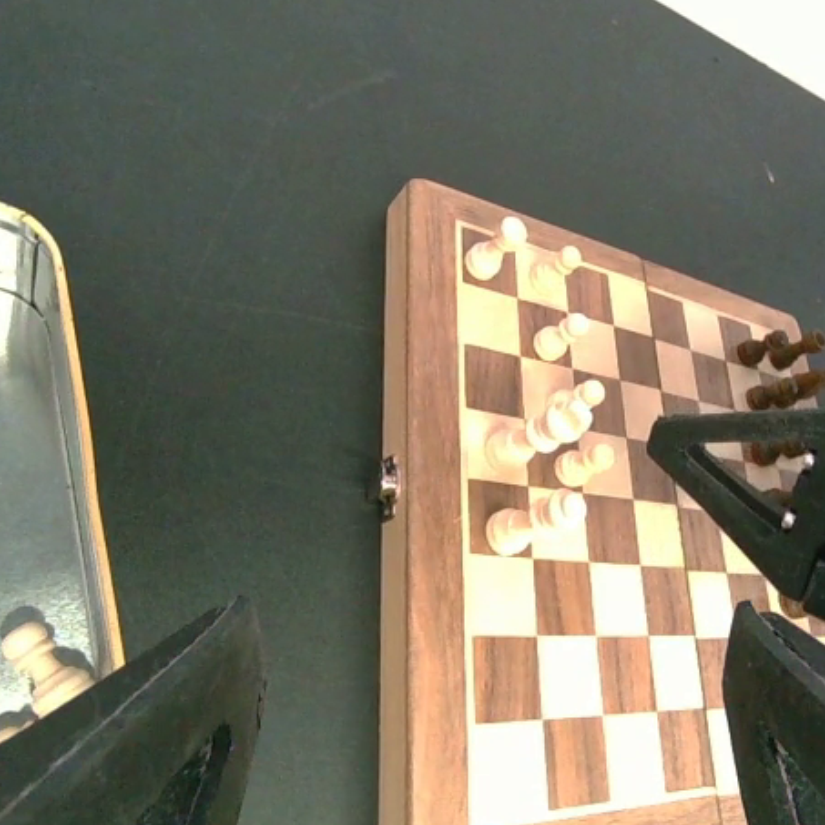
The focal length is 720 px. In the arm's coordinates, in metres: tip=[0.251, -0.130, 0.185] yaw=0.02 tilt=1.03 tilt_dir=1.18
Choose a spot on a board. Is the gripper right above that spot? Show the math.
Board: pixel (552, 702)
Going straight down, the gripper lands at: (195, 706)
Gap right in the image: about 0.126 m
Gap up in the image: about 0.005 m
Image right, in the arm's axes = (cos(yaw), sin(yaw)) = (cos(0.02), sin(0.02)) = (1.000, 0.020)
Image up, in the arm's axes = (-sin(yaw), cos(yaw)) = (-0.020, 1.000)
Move = gap right * image right + gap up * image up = 0.126 * (1.000, 0.020) + 0.005 * (-0.020, 1.000) = (0.126, 0.008) m
Goal = tip + move = (0.251, -0.130) + (0.126, 0.008) = (0.377, -0.122) m
Length of the move = sqrt(0.126^2 + 0.008^2) = 0.126 m
Lined up (within 0.02 m)? 0.126 >= 0.02, so no
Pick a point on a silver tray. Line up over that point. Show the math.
Silver tray: pixel (6, 541)
Going straight down, the gripper lands at: (195, 706)
Gap right in the image: about -0.064 m
Gap up in the image: about 0.043 m
Image right, in the arm's axes = (cos(yaw), sin(yaw)) = (cos(0.02), sin(0.02)) = (1.000, 0.020)
Image up, in the arm's axes = (-sin(yaw), cos(yaw)) = (-0.020, 1.000)
Move = gap right * image right + gap up * image up = -0.064 * (1.000, 0.020) + 0.043 * (-0.020, 1.000) = (-0.065, 0.042) m
Goal = tip + move = (0.251, -0.130) + (-0.065, 0.042) = (0.186, -0.088) m
Length of the move = sqrt((-0.065)^2 + 0.042^2) = 0.077 m
Lined up before the move (within 0.02 m)? 0.077 >= 0.02, so no
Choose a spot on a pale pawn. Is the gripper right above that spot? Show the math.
Pale pawn: pixel (483, 259)
Going straight down, the gripper lands at: (195, 706)
Gap right in the image: about 0.082 m
Gap up in the image: about 0.188 m
Image right, in the arm's axes = (cos(yaw), sin(yaw)) = (cos(0.02), sin(0.02)) = (1.000, 0.020)
Image up, in the arm's axes = (-sin(yaw), cos(yaw)) = (-0.020, 1.000)
Move = gap right * image right + gap up * image up = 0.082 * (1.000, 0.020) + 0.188 * (-0.020, 1.000) = (0.078, 0.190) m
Goal = tip + move = (0.251, -0.130) + (0.078, 0.190) = (0.329, 0.060) m
Length of the move = sqrt(0.078^2 + 0.190^2) = 0.205 m
Lined up (within 0.02 m)? 0.205 >= 0.02, so no
